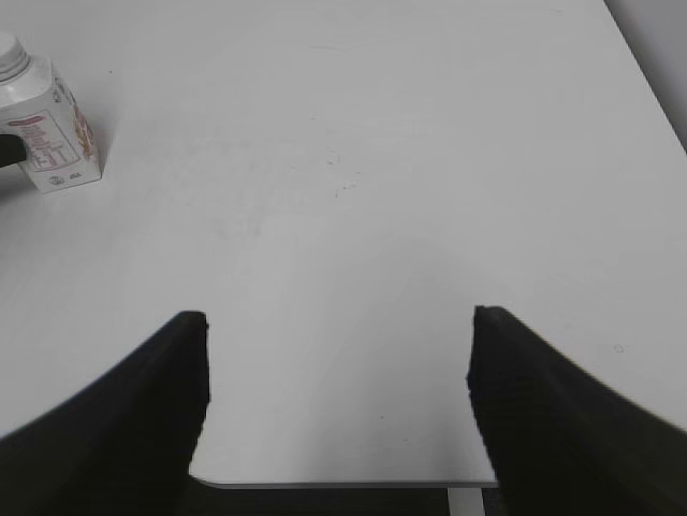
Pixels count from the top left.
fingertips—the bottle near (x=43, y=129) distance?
36.6 cm
